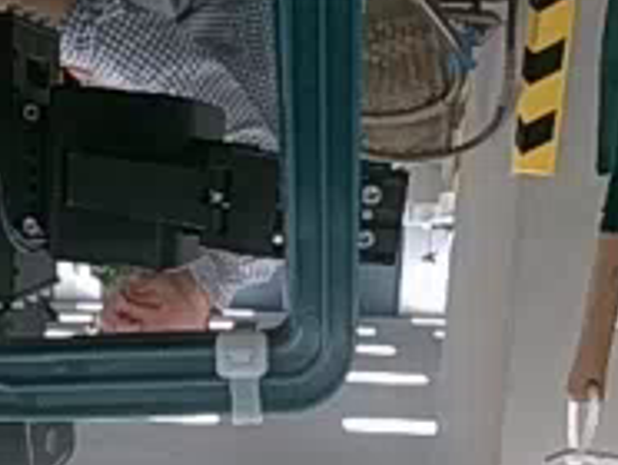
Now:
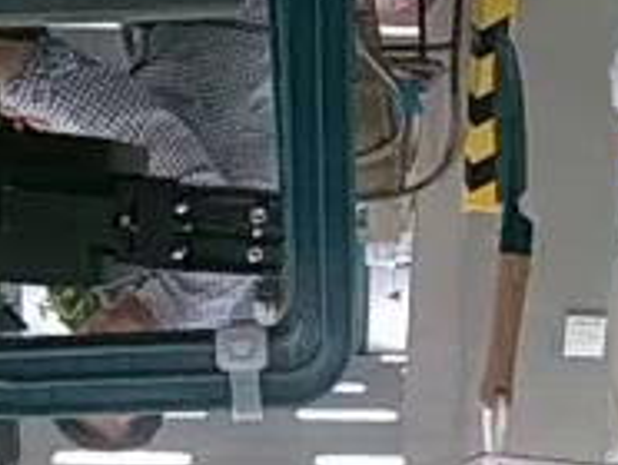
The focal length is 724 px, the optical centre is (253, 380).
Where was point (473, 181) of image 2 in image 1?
[525, 141]
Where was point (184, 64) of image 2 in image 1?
[230, 12]
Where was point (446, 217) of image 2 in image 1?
[495, 181]
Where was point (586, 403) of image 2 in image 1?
out of view
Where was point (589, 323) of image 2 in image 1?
out of view
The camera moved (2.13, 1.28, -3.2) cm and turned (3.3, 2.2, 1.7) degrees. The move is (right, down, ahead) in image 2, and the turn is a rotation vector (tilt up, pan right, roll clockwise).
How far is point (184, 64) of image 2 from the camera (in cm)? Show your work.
Same point in image 1: (230, 12)
Lens distortion: small
Without the rotation = (230, 12) rotated by (-3.3, -2.2, -1.7) degrees = (193, 64)
Parallax in x = 193 - 184 = 9 px, too small to triangulate
Depth: about 112.2 cm
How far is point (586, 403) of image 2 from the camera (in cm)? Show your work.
Same point in image 1: out of view, so can't triangulate
Depth: about 214.2 cm
